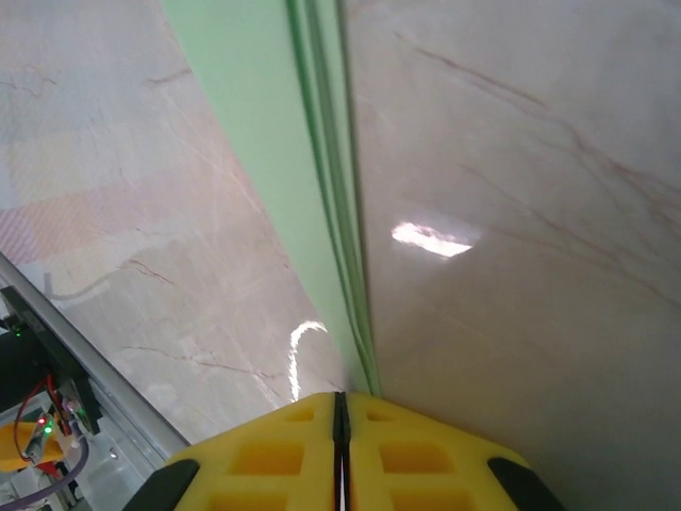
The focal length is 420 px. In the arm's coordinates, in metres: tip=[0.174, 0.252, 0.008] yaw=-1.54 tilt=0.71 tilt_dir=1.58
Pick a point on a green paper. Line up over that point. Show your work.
Green paper: pixel (266, 59)
Going straight down, the gripper lands at: (351, 406)
Gap right in the picture ≈ -0.018 m
Gap up in the picture ≈ 0.072 m
Picture right, in the arm's axes = (cos(yaw), sin(yaw)) = (cos(-1.54), sin(-1.54)) = (0.031, -1.000)
Picture up, in the arm's axes = (-sin(yaw), cos(yaw)) = (1.000, 0.031)
Move = gap right × picture right + gap up × picture up = -0.018 × (0.031, -1.000) + 0.072 × (1.000, 0.031) = (0.071, 0.020) m
New position = tip + move = (0.174, 0.252) + (0.071, 0.020) = (0.245, 0.272) m
Length of the move = √(0.071² + 0.020²) = 0.074 m
Already lined up (within 0.02 m)? 0.074 ≥ 0.02, so no
